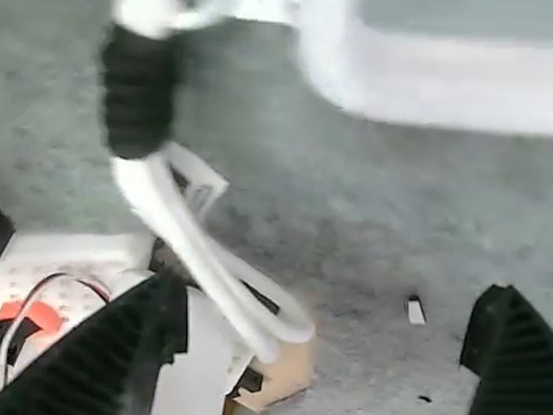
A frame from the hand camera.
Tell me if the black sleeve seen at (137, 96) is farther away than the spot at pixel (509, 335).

yes

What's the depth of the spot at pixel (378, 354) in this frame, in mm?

239 mm

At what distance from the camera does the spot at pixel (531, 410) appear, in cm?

9.1 cm

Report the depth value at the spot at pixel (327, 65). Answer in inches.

5.8 in

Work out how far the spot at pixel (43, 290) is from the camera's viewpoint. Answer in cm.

21.2 cm

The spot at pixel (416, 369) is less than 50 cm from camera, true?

yes

